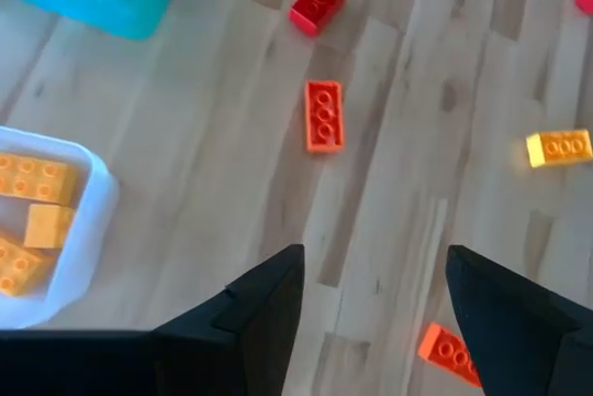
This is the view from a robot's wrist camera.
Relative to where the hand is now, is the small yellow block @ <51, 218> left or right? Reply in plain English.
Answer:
Horizontally, the small yellow block @ <51, 218> is offset from the gripper to the left.
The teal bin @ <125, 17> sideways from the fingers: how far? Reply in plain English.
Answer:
Compared with the fingertips, the teal bin sits off to the side by 8 inches to the left.
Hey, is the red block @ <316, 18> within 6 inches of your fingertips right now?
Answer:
no
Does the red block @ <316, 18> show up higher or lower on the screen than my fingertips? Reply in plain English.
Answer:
In the picture, the red block @ <316, 18> appears higher than the fingertips.
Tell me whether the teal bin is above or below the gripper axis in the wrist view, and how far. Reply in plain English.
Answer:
The TCP, moving up or down in the tool frame to center on the teal bin, needs to go 4 inches up.
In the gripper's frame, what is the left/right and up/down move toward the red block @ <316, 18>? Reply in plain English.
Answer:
The sideways and vertical offset from the gripper's axis to the red block @ <316, 18> is 2 inches to the left and 4 inches up.
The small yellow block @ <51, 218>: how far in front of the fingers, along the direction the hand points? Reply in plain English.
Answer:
Looking down the gripper's axis, the fingertips are behind the small yellow block @ <51, 218> by 6 inches.
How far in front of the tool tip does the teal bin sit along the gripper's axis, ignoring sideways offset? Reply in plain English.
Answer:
The approach-axis offset between the TCP and the teal bin is 9 inches.
